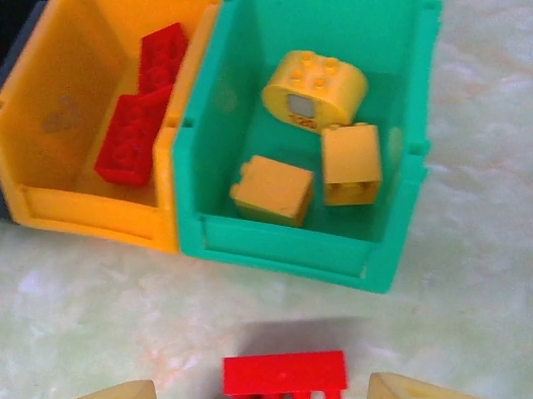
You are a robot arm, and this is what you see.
The vertical direction in the picture that takes the orange bin located at column 45, row 126 to the green plastic bin located at column 349, row 245 is down.
Looking at the green plastic bin located at column 349, row 245, you'd find the gripper off to the left in this shot.
The sideways direction that takes the gripper toward the orange bin located at column 45, row 126 is left.
